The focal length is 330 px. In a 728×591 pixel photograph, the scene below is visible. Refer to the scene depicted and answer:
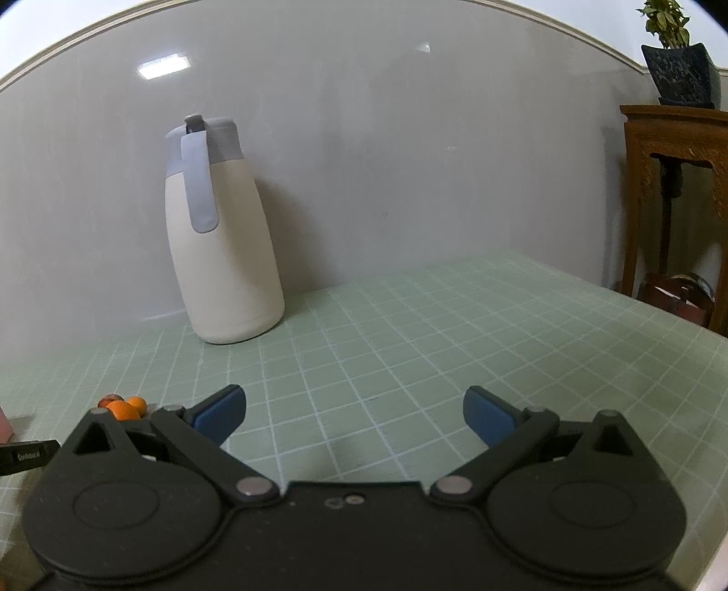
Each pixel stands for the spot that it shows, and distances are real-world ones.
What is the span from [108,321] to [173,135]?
33.0cm

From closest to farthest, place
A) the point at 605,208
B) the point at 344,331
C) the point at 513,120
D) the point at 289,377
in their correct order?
the point at 289,377 → the point at 344,331 → the point at 513,120 → the point at 605,208

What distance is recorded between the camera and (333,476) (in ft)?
0.644

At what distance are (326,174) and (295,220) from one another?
0.278 ft

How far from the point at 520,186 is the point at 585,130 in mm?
291

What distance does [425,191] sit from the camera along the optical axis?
1.744 ft

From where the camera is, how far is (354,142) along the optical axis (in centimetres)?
47.5

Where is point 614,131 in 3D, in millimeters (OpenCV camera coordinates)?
(694, -471, 608)

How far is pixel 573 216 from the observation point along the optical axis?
0.645 m

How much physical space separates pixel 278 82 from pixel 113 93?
269mm

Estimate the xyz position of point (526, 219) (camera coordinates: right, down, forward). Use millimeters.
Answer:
(347, -179, 606)

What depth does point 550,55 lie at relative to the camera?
0.499 meters

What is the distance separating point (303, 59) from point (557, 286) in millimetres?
499

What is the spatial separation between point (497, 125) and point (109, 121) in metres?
0.666

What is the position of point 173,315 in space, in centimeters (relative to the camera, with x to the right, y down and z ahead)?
(-28.8, 1.2, 48.1)

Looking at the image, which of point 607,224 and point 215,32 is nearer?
point 215,32

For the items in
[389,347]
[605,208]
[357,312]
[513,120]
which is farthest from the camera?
[605,208]

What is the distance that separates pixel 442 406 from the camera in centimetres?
24.3

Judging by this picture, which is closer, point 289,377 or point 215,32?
point 289,377

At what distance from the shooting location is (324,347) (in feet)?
1.170

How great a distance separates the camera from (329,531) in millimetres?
45

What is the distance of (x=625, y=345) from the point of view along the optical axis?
25.2 centimetres

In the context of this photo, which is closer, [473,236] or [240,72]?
[240,72]
